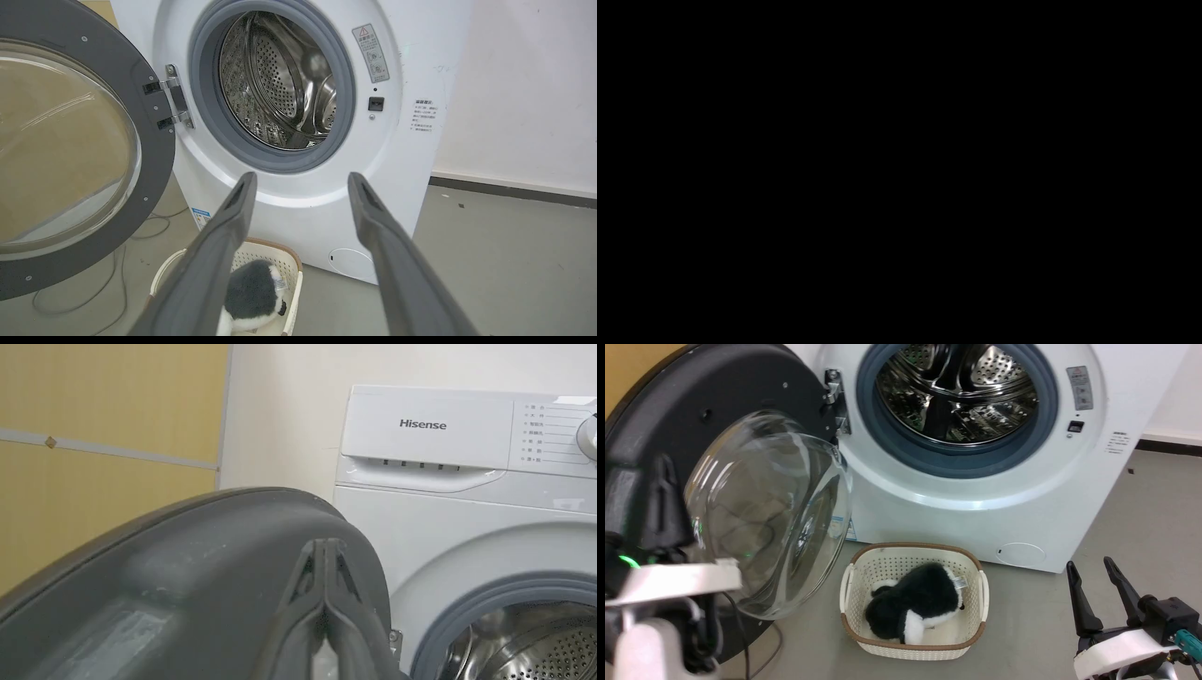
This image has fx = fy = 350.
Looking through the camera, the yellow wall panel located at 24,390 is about 59.1 centimetres away.
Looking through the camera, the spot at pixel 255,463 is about 109.6 centimetres away.
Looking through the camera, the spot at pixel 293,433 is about 105.3 centimetres away.
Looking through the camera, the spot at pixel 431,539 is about 41.3 centimetres away.
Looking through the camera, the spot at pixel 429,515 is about 41.4 centimetres away.
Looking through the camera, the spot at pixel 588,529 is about 36.0 centimetres away.
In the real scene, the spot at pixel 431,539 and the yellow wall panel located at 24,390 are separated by 67.1 centimetres, point to point.
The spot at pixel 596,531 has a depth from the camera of 35.7 centimetres.
